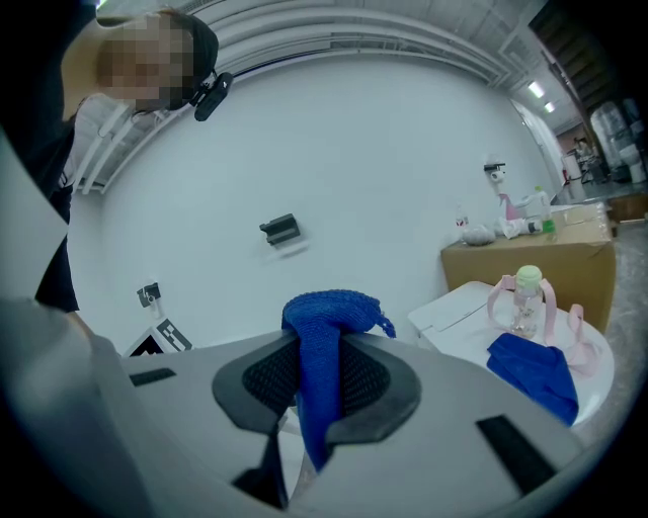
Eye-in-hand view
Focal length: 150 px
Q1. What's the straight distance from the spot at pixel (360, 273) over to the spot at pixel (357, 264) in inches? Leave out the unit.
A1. 2.0

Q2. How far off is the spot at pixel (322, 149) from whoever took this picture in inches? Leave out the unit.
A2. 31.6

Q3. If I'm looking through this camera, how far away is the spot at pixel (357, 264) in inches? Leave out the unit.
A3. 31.0

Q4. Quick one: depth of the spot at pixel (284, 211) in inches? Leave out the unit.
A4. 31.3

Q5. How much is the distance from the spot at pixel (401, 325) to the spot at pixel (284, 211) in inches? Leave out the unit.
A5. 36.4

